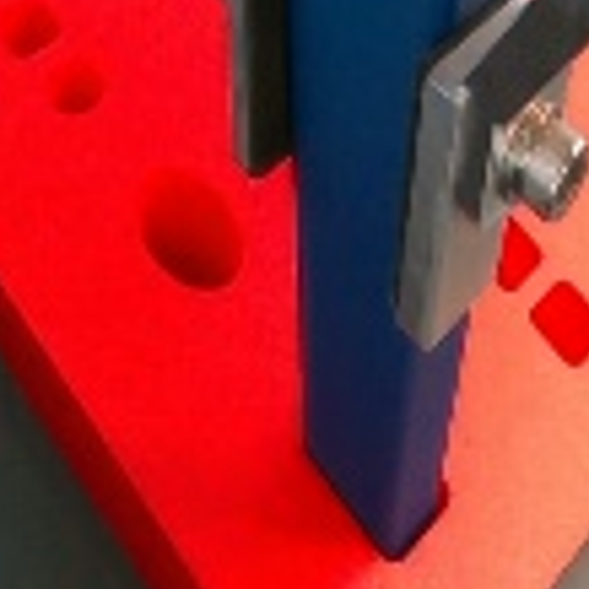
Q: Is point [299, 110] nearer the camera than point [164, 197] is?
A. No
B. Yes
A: B.
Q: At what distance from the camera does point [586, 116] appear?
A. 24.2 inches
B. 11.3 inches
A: B.
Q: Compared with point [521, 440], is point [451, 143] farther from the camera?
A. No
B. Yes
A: A.
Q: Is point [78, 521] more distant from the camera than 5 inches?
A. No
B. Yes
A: B.
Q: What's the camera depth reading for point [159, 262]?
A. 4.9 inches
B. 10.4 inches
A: B.
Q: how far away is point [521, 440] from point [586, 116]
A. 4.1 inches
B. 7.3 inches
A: A.
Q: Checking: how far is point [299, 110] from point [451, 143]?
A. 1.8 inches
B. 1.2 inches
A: A.
